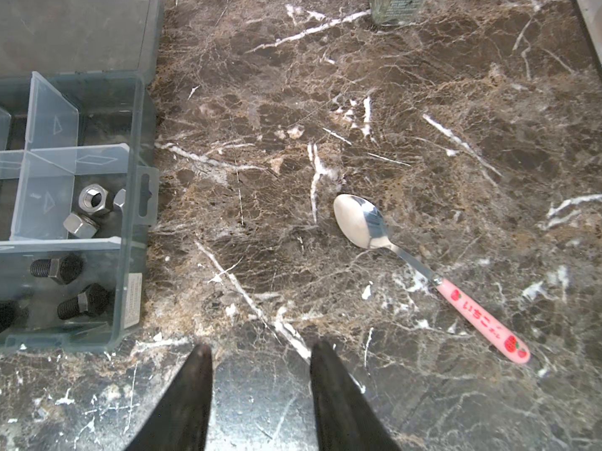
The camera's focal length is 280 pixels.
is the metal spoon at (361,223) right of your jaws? yes
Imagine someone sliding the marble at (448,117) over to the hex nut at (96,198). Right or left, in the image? left
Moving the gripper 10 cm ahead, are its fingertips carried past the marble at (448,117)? no
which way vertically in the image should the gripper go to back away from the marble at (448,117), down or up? down
